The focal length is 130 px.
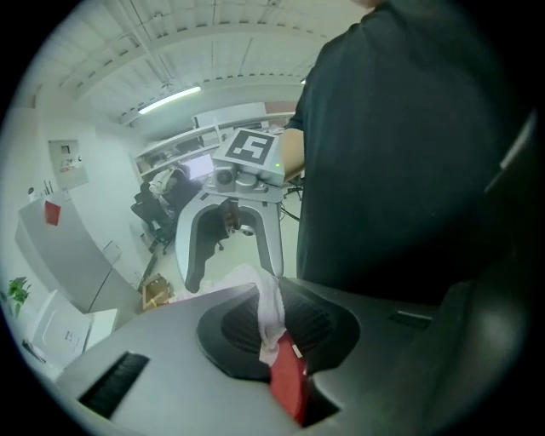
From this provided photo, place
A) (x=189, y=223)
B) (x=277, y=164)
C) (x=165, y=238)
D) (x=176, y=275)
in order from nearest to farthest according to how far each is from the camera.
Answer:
(x=189, y=223) < (x=277, y=164) < (x=176, y=275) < (x=165, y=238)

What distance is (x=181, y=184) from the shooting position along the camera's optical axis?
4.082 ft

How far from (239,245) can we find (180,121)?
12.268ft

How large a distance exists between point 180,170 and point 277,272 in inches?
62.77

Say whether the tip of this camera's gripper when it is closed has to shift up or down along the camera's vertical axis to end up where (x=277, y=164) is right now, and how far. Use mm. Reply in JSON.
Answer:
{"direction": "up", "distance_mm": 113}

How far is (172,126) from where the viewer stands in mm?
2635

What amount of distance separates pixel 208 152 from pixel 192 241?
2980mm

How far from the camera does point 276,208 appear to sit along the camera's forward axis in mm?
149

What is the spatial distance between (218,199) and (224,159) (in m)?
0.047

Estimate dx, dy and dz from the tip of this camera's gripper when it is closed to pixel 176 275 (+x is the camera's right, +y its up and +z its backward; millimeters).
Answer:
(-1409, -815, -1396)

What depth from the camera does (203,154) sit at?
2165 millimetres

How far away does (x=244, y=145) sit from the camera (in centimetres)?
14.3

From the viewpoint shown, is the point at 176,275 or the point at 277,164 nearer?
the point at 277,164

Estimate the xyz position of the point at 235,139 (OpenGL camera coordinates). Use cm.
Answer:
(-4.8, 9.7, -14.6)

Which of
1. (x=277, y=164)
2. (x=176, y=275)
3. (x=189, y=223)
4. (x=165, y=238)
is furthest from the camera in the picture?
(x=165, y=238)

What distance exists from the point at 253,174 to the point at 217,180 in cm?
4.2

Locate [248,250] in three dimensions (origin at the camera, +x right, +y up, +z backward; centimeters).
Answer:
(-36.8, -51.2, -181.5)

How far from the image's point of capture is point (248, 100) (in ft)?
8.883

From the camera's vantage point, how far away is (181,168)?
4.191ft

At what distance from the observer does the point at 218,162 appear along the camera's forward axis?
0.136 m

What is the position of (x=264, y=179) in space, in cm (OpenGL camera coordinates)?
(-1.1, 4.5, -15.5)

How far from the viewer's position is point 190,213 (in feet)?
0.415

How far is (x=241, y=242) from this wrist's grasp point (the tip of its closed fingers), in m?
1.939

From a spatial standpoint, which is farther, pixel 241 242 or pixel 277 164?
pixel 241 242

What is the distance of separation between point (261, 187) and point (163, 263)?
99.32 inches
